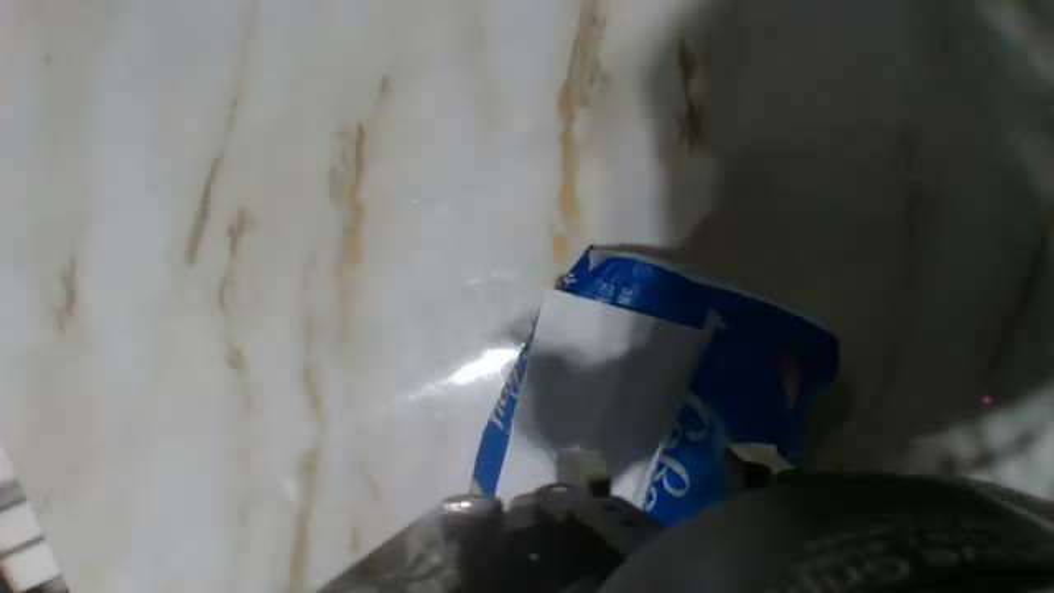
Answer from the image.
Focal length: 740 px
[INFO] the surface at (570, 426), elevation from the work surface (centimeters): 3.9
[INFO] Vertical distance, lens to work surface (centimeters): 30.4
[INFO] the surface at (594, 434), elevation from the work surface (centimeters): 4.2
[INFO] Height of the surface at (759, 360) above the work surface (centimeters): 4.3
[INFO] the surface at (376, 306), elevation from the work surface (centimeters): 0.0
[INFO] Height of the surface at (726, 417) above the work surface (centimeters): 4.3
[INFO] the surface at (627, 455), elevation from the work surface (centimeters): 4.4
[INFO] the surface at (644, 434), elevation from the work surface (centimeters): 4.4
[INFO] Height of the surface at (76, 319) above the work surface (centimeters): 0.0
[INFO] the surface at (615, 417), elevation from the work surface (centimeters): 4.3
